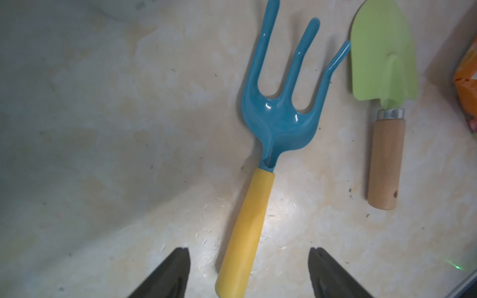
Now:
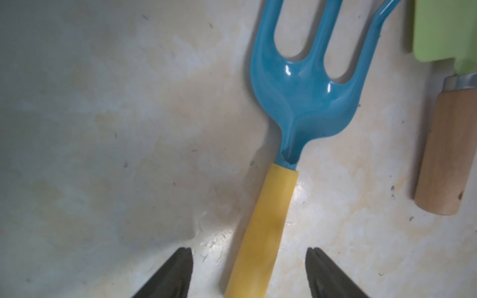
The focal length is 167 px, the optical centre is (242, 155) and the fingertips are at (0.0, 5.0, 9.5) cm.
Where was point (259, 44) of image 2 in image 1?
[247, 87]
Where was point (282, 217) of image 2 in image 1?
[263, 209]
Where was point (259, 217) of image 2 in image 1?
[247, 210]
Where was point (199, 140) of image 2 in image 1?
[205, 150]
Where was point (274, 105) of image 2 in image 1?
[257, 128]
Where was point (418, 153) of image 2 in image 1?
[367, 164]
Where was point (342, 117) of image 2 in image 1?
[306, 135]
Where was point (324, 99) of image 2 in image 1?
[293, 124]
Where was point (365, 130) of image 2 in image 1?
[325, 146]
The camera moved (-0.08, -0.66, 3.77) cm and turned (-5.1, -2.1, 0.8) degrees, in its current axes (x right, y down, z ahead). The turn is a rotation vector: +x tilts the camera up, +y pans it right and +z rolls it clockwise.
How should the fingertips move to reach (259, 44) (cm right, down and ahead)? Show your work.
Match in image 1: (247, 87)
Lens distortion: small
Without the rotation = (247, 87) rotated by (5.1, 2.1, -0.8) degrees = (252, 69)
Parallax in y = 69 - 44 = 25 px
Pixels from centre = 69 - 155 = -86 px
Depth = (focal length · move down - pixels from centre · move ahead) / parallax = (167 · (-0.66) - (-86) · 3.77) / 25 = (-110.22 - (-324.22)) / 25 = 214 / 25 = 8.6 cm
Right of the camera ≈ 0.9 cm
Down from the camera ≈ -5.3 cm
From the fingertips = (right, down, depth) - fingertips = (0.9, -5.3, 8.6) - (0.0, 5.0, 9.5) = (0.9, -10.3, -0.9) cm
Between the fingers? no
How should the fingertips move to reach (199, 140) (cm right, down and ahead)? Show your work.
Match in image 1: (205, 150)
Lens distortion: small
Without the rotation = (205, 150) rotated by (5.1, 2.1, -0.8) degrees = (211, 136)
Parallax in x = 211 - 199 = 12 px
Pixels from centre = 211 - 242 = -31 px
Depth = (focal length · move right - pixels from centre · move ahead) / parallax = (167 · (-0.08) - (-31) · 3.77) / 12 = (-13.36 - (-116.87)) / 12 = 103.51 / 12 = 8.6 cm
Right of the camera = (x - centre x) · depth / focal length = (199 - 242) · 8.6 / 167 = -2.2 cm
Down from the camera = (y - centre y) · depth / focal length = (140 - 155) · 8.6 / 167 = -0.8 cm
From the fingertips = (right, down, depth) - fingertips = (-2.2, -0.8, 8.6) - (0.0, 5.0, 9.5) = (-2.2, -5.8, -0.9) cm
Between the fingers? no
